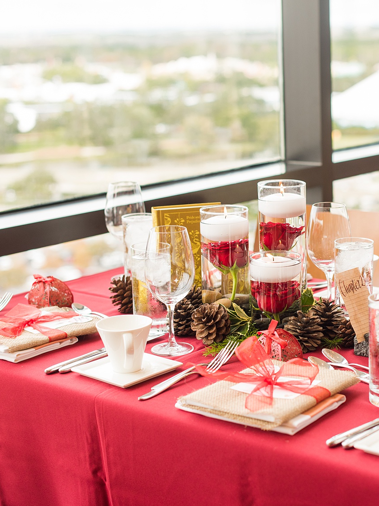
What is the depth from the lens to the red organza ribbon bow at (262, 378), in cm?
105.7
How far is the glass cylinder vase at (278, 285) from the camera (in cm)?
122.3
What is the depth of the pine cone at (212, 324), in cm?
127.2
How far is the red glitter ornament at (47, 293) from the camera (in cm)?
153.3
